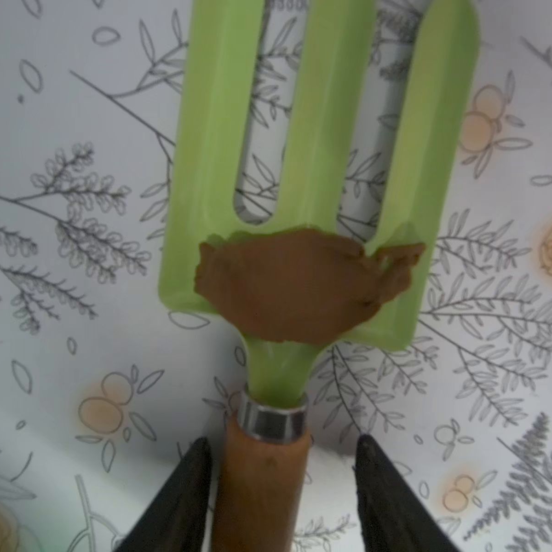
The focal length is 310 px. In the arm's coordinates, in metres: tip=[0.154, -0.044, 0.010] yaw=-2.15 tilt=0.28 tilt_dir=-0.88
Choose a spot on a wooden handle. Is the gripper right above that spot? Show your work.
Wooden handle: at (259, 491)
Spot straight below the gripper: (280, 449)
Gap right in the image ≈ -0.007 m
Gap up in the image ≈ 0.003 m
Image right, in the arm's axes = (cos(yaw), sin(yaw)) = (cos(-2.15), sin(-2.15)) = (-0.547, -0.837)
Image up, in the arm's axes = (-sin(yaw), cos(yaw)) = (0.837, -0.547)
Move = gap right × image right + gap up × image up = -0.007 × (-0.547, -0.837) + 0.003 × (0.837, -0.547) = (0.006, 0.004) m
Target = tip + move = (0.154, -0.044) + (0.006, 0.004) = (0.160, -0.040) m
Distance to move = √(0.006² + 0.004²) = 0.007 m
Lined up (within 0.02 m)? 0.007 < 0.02, so yes
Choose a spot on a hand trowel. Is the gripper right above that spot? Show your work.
Hand trowel: at (316, 144)
Spot straight below the gripper: (280, 449)
Gap right in the image ≈ 0.008 m
Gap up in the image ≈ 0.081 m
Image right, in the arm's axes = (cos(yaw), sin(yaw)) = (cos(-2.15), sin(-2.15)) = (-0.547, -0.837)
Image up, in the arm's axes = (-sin(yaw), cos(yaw)) = (0.837, -0.547)
Move = gap right × image right + gap up × image up = 0.008 × (-0.547, -0.837) + 0.081 × (0.837, -0.547) = (0.063, -0.051) m
Target = tip + move = (0.154, -0.044) + (0.063, -0.051) = (0.217, -0.095) m
Distance to move = √(0.063² + (-0.051)²) = 0.081 m
Lined up (within 0.02 m)? 0.081 ≥ 0.02, so no
